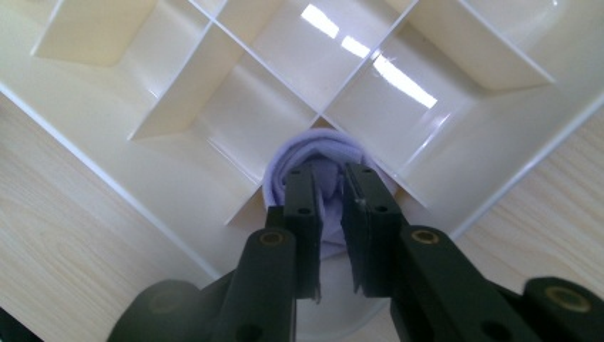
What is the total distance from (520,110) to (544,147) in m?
0.04

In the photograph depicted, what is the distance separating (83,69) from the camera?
0.524 feet

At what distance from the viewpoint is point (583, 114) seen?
0.327 ft

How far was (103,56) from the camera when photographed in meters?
0.17

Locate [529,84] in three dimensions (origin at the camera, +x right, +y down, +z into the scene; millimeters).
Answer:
(95, -36, 128)

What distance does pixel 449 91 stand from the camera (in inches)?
6.35

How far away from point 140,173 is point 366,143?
11.3 cm

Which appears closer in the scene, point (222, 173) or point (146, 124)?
point (146, 124)

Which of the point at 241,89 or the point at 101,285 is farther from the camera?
the point at 101,285

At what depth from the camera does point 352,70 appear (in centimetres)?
16.5

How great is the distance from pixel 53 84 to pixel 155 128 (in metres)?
0.04

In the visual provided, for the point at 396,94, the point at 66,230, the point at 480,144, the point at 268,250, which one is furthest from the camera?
the point at 66,230

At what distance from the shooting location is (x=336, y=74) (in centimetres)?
16.7

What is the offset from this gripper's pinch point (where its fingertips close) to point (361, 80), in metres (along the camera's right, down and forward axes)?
(0.023, -0.055, 0.053)

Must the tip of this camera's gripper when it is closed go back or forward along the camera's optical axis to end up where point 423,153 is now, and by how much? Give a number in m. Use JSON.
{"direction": "forward", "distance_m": 0.056}

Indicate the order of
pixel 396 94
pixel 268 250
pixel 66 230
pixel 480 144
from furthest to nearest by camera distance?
pixel 66 230, pixel 396 94, pixel 480 144, pixel 268 250

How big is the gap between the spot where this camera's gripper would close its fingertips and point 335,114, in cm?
7.0

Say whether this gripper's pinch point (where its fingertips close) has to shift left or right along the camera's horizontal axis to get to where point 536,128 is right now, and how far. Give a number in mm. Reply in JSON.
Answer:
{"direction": "right", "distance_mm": 79}

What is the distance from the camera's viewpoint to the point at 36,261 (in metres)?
0.21

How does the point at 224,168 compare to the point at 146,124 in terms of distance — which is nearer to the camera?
the point at 146,124

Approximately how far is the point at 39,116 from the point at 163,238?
10.7 centimetres

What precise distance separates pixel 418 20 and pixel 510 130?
2.63 inches

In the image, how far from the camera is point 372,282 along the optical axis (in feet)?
0.26

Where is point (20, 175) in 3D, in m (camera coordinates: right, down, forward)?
(-0.186, 0.004, 0.204)

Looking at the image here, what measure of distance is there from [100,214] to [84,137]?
0.342ft

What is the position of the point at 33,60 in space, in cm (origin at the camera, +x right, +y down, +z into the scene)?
(-11.8, -4.9, 13.6)

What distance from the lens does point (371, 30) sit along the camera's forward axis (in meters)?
0.16
